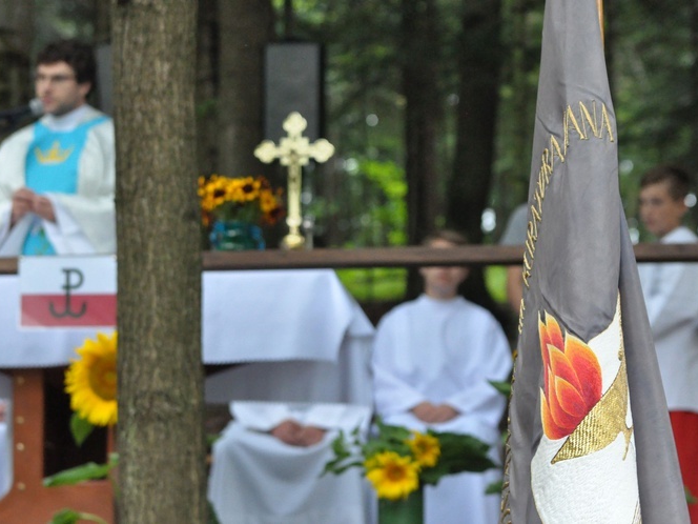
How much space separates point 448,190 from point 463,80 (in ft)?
5.64

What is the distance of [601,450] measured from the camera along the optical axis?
4222 millimetres

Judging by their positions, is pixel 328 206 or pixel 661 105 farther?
pixel 328 206

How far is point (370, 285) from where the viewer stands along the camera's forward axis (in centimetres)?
2581

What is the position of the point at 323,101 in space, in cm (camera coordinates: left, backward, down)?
(14, -1362, -87)

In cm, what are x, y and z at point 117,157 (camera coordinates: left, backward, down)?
(47, -508, -21)

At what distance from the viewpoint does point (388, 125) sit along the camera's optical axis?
1208 inches

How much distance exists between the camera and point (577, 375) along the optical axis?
428 cm

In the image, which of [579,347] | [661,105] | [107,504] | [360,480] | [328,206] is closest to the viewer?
[579,347]

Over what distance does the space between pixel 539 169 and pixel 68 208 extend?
536 cm

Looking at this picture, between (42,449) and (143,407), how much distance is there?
349 cm

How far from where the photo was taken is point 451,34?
19.6 meters

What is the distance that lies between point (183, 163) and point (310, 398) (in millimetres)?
3693

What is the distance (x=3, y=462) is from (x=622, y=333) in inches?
258

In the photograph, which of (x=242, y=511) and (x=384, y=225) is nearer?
(x=242, y=511)

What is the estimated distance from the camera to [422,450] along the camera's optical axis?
8.04 m

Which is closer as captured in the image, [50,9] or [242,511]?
[242,511]

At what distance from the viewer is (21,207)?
955cm

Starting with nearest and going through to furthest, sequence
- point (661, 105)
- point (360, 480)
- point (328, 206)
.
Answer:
1. point (360, 480)
2. point (661, 105)
3. point (328, 206)

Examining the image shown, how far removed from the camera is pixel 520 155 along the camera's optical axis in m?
25.9

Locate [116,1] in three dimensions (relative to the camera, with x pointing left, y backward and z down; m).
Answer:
(0.47, -5.09, -0.53)

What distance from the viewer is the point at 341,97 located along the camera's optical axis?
92.9 ft

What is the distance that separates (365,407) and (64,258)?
241 centimetres
